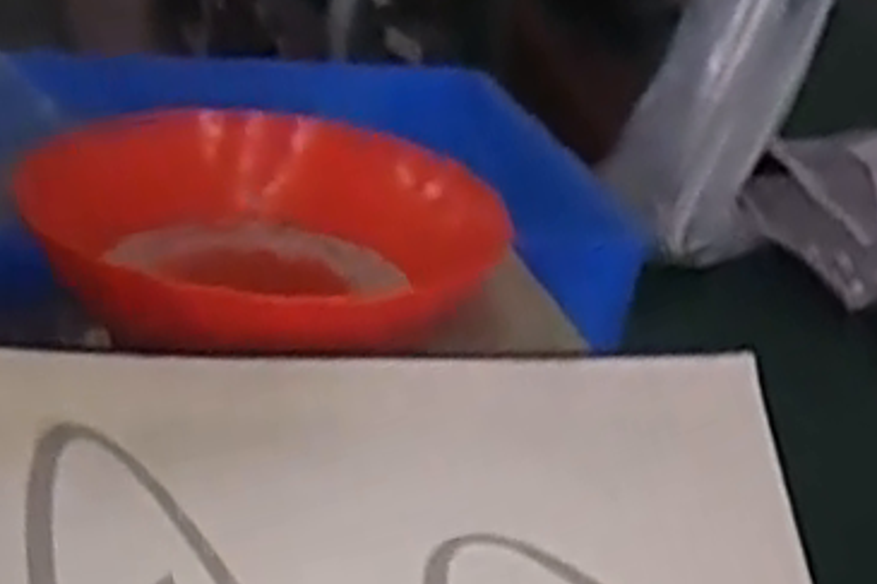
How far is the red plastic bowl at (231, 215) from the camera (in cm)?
66.3
